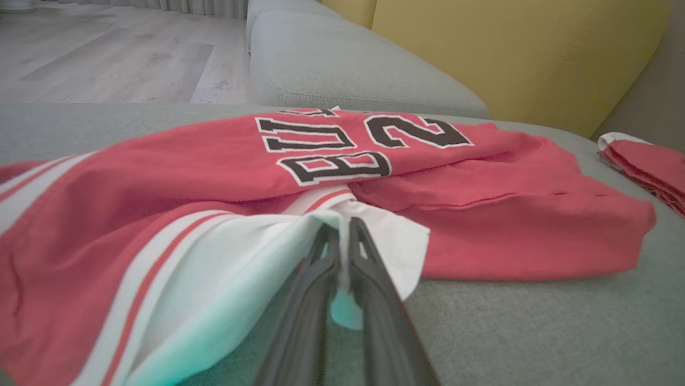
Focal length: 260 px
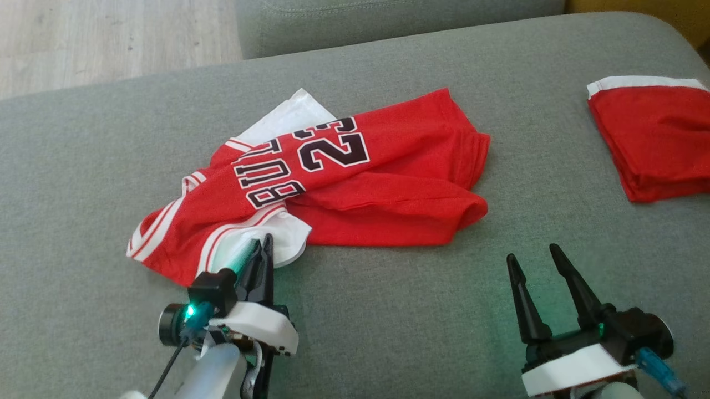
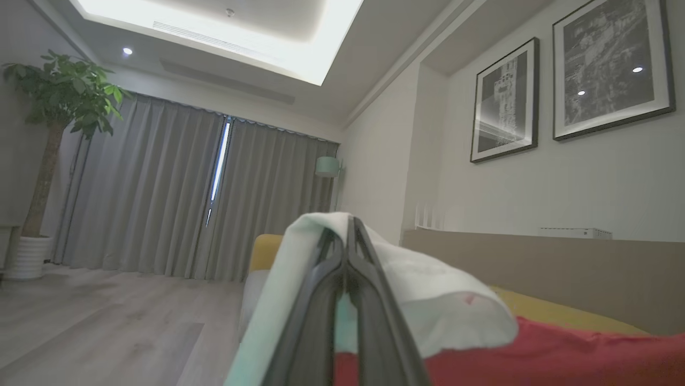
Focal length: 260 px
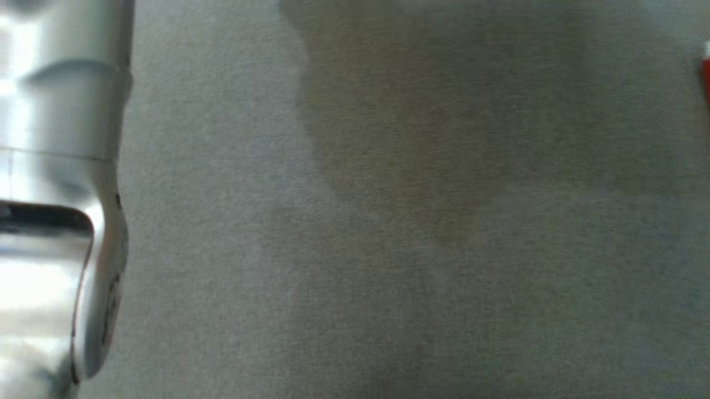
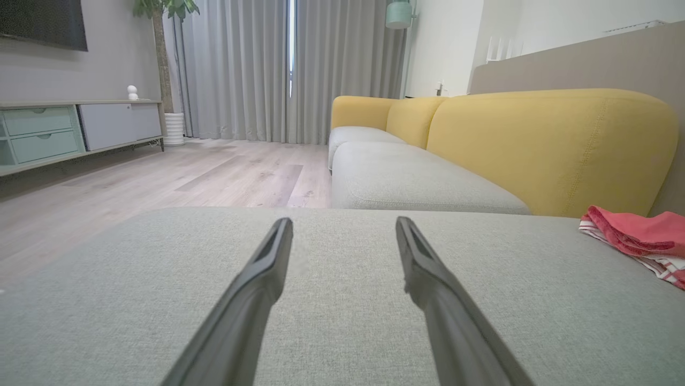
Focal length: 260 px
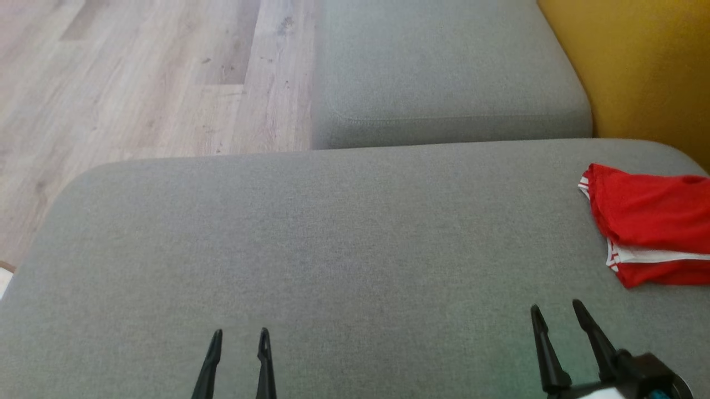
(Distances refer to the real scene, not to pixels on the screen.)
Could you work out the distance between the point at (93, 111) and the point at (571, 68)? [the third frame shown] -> about 3432 millimeters
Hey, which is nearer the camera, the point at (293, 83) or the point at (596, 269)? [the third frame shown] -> the point at (596, 269)
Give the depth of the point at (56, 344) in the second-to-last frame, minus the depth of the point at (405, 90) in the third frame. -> -1901 millimeters
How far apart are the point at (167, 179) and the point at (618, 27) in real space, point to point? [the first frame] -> about 826 millimeters
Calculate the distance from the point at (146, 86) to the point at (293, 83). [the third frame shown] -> about 1783 millimeters
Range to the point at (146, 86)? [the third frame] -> about 3025 millimeters
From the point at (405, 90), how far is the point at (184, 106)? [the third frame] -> about 2693 millimeters
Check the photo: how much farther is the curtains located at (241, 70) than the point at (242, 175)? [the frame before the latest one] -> about 1400 millimeters
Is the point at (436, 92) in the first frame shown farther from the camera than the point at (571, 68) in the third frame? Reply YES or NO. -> NO
